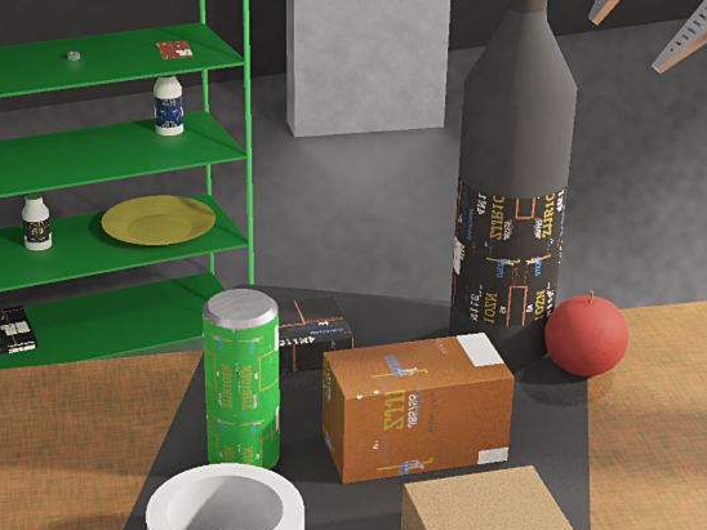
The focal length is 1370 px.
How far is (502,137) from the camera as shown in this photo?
3.443 ft

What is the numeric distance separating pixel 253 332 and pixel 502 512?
0.682 feet

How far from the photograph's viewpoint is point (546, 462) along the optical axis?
102.4 centimetres

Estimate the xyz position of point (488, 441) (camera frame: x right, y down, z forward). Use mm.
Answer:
(100, 131, 1011)

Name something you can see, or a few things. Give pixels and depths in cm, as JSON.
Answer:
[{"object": "can", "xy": [241, 378], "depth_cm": 95.4}]

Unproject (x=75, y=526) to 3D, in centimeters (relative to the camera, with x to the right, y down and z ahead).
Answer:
(-19.3, 18.2, 94.6)

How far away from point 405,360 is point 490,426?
0.259ft

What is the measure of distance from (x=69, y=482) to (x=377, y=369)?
239 millimetres

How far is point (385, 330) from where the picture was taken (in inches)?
46.91

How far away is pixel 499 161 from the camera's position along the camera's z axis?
105.9cm

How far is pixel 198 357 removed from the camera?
114.6 cm

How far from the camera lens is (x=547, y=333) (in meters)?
1.12

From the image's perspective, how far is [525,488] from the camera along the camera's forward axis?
92.8cm

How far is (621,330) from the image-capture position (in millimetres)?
1105
